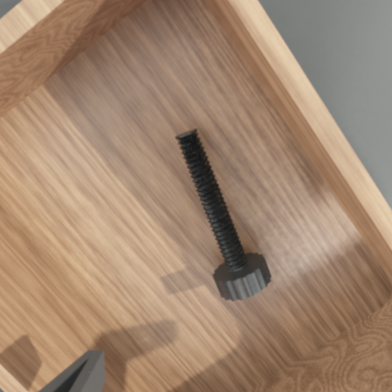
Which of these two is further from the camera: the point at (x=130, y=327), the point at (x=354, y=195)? The point at (x=130, y=327)
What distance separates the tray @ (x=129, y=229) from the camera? 15.0 cm
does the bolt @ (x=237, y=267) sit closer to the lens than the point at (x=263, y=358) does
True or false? True
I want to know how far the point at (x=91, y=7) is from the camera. 10.4 cm
